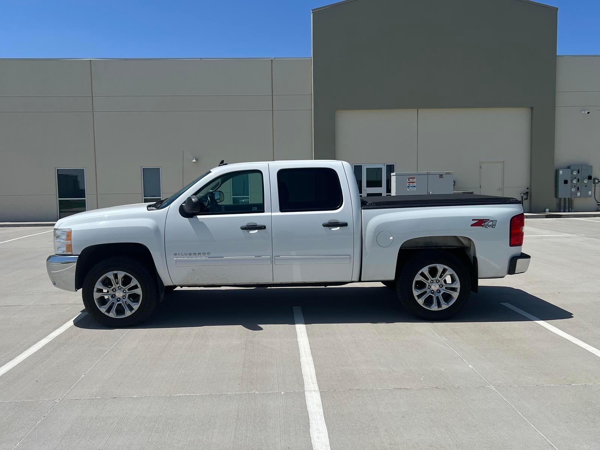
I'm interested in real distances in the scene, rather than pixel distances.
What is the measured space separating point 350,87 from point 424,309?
16854 millimetres

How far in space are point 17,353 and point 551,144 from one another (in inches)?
892

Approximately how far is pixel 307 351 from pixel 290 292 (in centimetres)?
281

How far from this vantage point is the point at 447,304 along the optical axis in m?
6.33

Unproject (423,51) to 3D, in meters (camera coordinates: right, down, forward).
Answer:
(5.36, -7.52, 21.53)

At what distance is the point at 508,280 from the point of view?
905 cm

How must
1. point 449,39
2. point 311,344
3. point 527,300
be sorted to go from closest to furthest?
1. point 311,344
2. point 527,300
3. point 449,39

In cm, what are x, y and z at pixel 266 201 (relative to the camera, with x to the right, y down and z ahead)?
(-43, -29, 623)

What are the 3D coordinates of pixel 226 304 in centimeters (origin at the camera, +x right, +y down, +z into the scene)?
(-110, 119, 743)

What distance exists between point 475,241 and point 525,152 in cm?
1839

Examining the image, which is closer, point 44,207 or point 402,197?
point 402,197

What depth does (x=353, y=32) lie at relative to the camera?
2144 cm

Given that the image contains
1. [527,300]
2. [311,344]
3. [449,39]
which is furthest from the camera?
[449,39]

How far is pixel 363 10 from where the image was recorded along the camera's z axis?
70.2ft

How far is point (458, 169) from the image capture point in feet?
72.7

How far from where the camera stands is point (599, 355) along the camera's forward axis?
5098 millimetres

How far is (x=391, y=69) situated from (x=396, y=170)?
4.36 m

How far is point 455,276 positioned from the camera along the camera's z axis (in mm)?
6262

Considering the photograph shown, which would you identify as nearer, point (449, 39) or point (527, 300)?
point (527, 300)

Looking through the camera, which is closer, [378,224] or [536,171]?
[378,224]

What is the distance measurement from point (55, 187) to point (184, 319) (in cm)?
1812

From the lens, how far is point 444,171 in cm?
2220

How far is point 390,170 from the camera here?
22.0m
